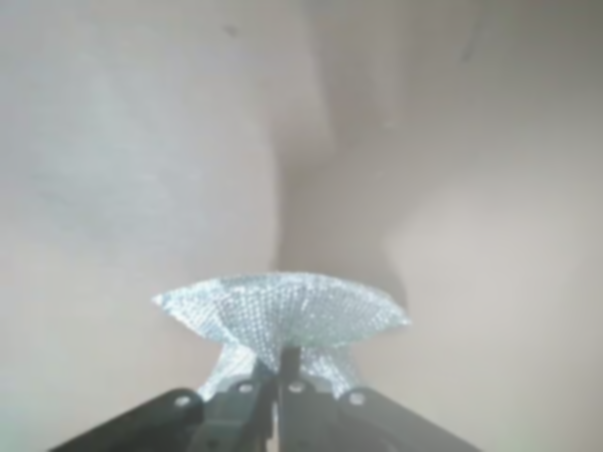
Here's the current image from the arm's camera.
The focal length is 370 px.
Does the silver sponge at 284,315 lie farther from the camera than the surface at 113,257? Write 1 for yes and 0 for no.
0
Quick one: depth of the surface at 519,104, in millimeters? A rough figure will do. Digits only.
137
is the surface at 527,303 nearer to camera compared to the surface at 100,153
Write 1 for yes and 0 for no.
0
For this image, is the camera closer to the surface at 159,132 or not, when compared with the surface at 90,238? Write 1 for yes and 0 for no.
1
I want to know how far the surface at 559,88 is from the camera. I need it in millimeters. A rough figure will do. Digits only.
133
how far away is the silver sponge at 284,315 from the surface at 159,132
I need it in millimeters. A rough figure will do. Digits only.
90
